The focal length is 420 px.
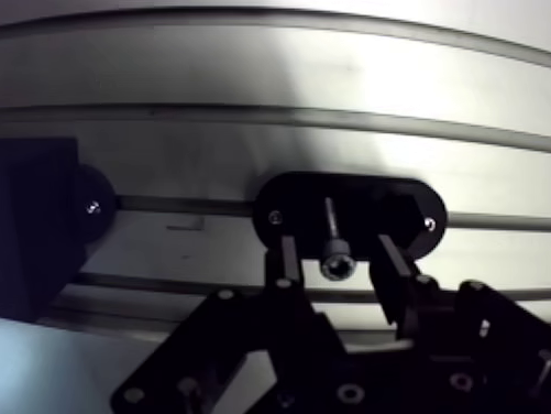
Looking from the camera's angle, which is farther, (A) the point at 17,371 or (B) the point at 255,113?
(A) the point at 17,371

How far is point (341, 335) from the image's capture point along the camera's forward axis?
0.811 feet

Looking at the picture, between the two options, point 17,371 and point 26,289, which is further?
point 17,371

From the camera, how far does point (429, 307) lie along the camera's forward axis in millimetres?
116

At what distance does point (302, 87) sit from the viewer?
0.667 feet

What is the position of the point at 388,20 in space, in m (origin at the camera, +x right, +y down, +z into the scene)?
(0.059, -0.095, 0.196)

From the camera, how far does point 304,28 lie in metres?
0.195

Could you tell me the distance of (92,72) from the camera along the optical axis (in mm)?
199

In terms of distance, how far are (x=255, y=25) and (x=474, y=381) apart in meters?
0.179

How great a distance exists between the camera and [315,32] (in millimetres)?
195

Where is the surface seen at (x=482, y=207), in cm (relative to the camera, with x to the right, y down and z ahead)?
(11.9, 0.0, 22.3)

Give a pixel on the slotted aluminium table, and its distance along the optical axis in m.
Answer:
(237, 67), 0.200 m

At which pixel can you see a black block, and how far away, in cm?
(0,237), 15.3 cm

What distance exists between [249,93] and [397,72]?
0.076 meters

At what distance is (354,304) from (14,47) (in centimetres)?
24.8

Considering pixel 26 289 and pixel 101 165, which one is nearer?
pixel 26 289

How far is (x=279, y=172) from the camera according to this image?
8.54 inches

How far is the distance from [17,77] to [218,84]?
118 mm

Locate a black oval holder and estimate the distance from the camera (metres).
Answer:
(393, 204), 0.208 metres

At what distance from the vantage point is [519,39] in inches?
7.57
